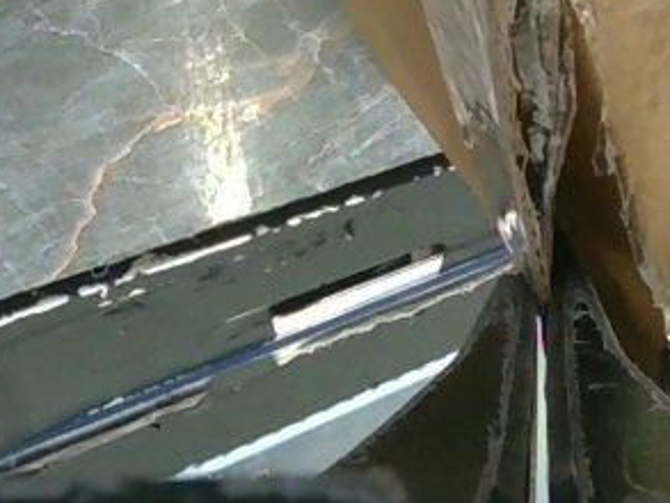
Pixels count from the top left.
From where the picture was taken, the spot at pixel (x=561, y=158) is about 4.6 inches away.
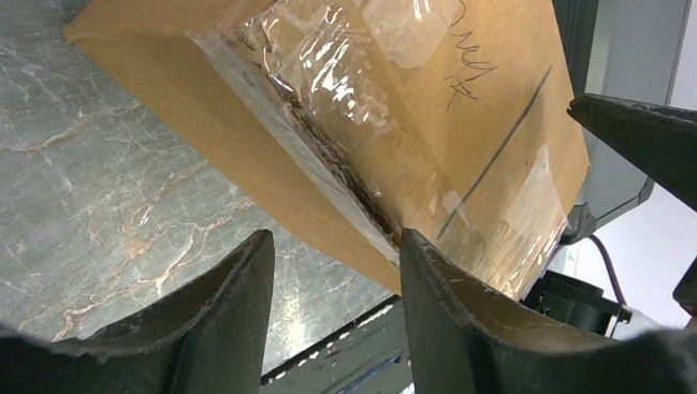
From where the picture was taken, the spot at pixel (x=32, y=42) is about 7.8 inches away.
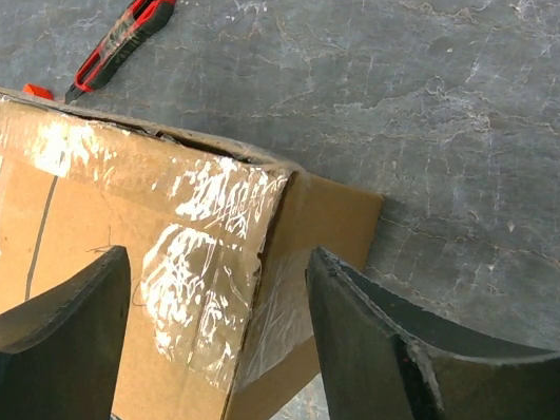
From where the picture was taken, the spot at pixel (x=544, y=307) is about 9.9 inches away.
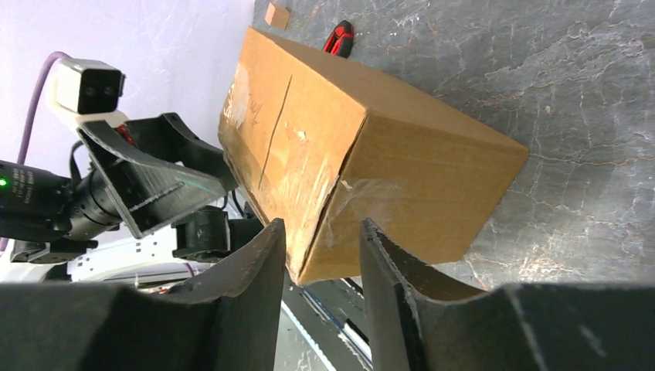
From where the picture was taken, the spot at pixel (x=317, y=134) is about 7.2 inches away.
